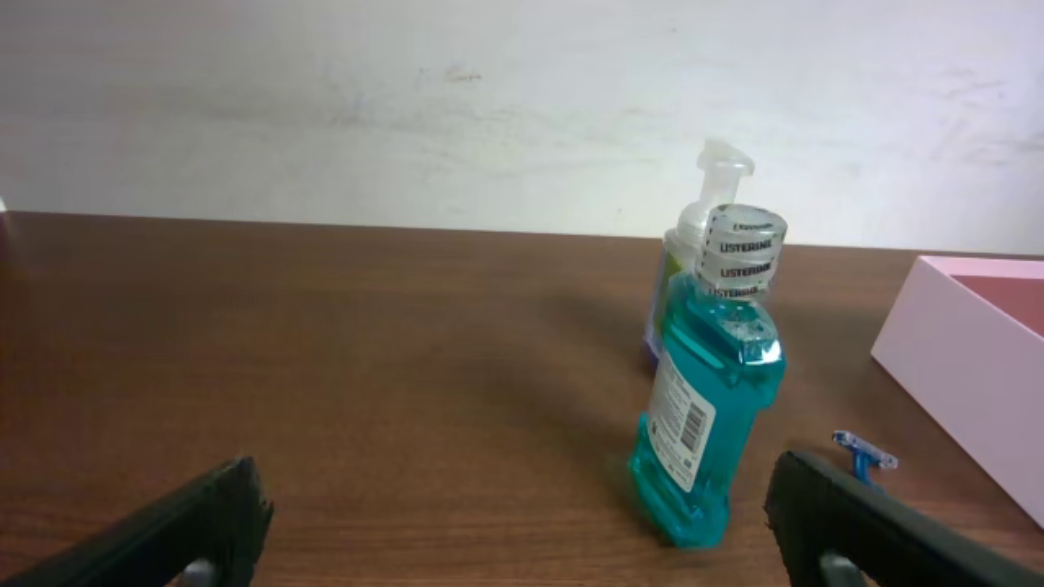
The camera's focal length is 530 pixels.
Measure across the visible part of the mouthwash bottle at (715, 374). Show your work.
Physical size ≈ 17.1 cm
Opposite edges: (679, 544), (752, 208)
Size in the image = √((752 - 679)² + (544 - 208)²) = 344 px
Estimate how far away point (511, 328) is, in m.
0.451
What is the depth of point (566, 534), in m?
0.278
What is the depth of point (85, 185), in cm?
58.9
